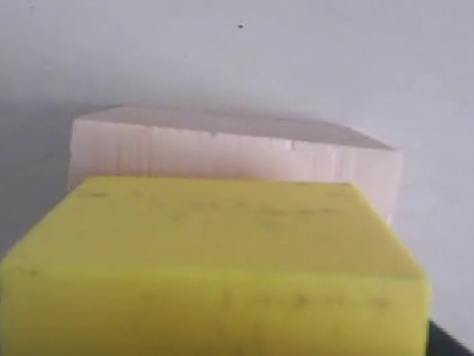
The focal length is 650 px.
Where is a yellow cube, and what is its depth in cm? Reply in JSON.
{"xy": [213, 340], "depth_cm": 8.7}
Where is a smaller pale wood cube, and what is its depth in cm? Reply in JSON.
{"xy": [118, 141], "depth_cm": 16.1}
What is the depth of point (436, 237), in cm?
23.9
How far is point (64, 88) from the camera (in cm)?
24.4
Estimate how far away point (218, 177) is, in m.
0.161
